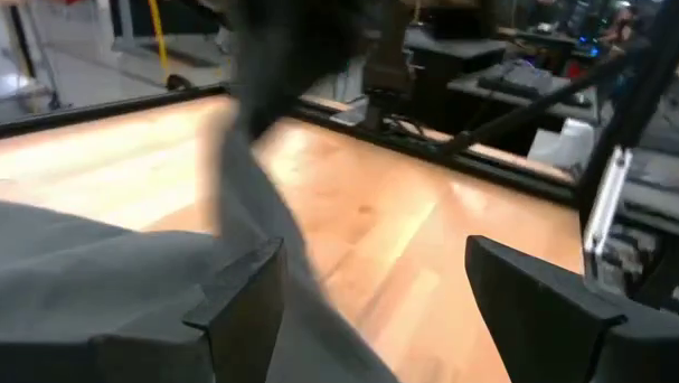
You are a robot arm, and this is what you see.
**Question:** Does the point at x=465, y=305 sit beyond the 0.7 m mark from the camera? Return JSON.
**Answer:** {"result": false}

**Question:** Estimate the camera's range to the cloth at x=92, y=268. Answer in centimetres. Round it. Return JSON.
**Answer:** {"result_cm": 30}

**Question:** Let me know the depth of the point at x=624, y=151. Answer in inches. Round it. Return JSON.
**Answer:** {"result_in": 19}

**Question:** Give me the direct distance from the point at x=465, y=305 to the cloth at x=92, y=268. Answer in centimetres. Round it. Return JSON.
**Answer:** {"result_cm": 33}

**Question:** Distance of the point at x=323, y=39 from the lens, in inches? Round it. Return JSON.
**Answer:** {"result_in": 7}

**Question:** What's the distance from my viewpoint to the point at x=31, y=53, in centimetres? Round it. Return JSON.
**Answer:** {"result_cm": 265}

